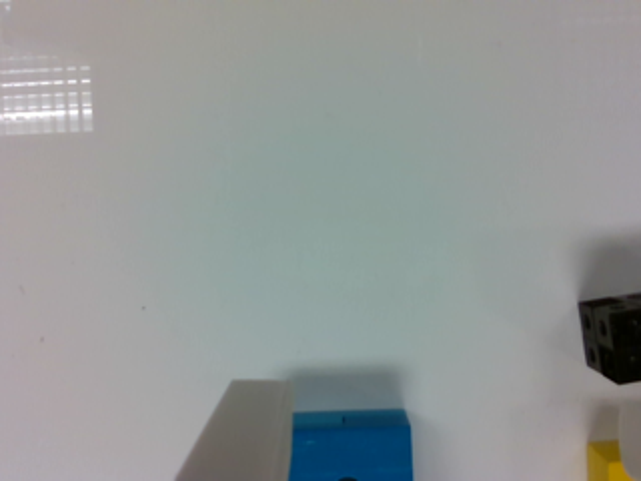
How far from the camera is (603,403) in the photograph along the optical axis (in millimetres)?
354

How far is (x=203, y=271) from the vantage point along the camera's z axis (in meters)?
0.353

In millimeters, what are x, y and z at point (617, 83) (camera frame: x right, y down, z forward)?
(165, -87, 346)

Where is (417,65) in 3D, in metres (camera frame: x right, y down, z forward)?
(0.055, -0.099, 0.352)

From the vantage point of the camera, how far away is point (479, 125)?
351 millimetres

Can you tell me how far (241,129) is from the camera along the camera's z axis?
0.352 metres

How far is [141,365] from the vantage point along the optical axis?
1.166ft

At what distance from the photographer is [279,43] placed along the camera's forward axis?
1.156ft

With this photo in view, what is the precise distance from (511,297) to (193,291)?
0.597 ft

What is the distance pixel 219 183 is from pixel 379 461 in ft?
0.576

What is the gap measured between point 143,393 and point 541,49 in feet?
0.985

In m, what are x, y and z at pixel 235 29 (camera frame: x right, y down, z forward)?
(-0.049, -0.120, 0.352)

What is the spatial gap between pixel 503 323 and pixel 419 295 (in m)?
0.050

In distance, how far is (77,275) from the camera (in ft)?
1.161

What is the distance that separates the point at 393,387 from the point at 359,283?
0.063m

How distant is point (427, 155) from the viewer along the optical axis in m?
0.351

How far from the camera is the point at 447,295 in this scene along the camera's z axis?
35.2cm

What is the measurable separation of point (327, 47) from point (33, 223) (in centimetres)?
19.5
